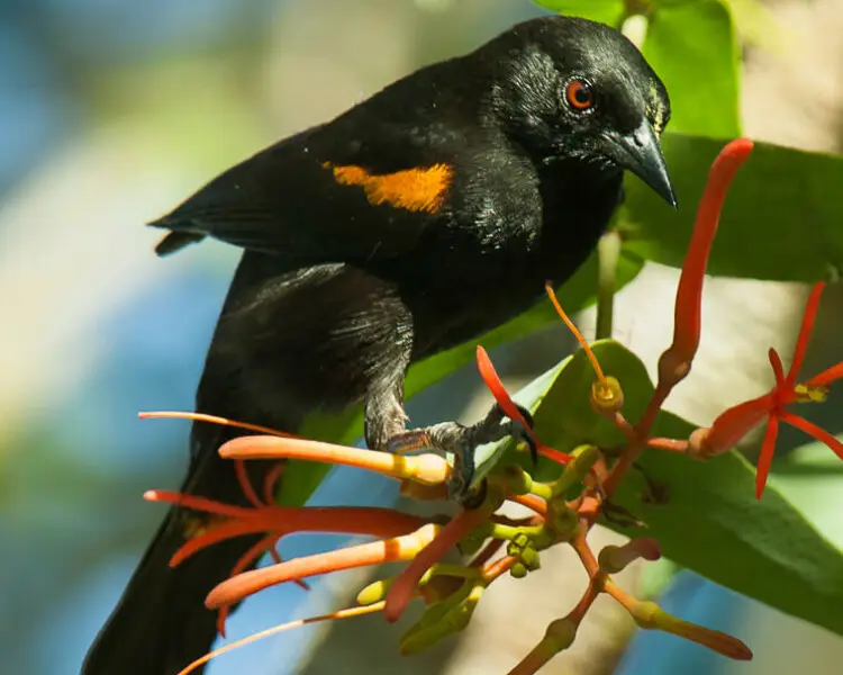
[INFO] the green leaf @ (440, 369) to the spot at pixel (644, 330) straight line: 4 centimeters
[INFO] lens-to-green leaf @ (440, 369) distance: 27 centimeters
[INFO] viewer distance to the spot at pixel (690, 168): 23 centimeters
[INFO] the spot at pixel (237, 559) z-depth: 26 centimeters
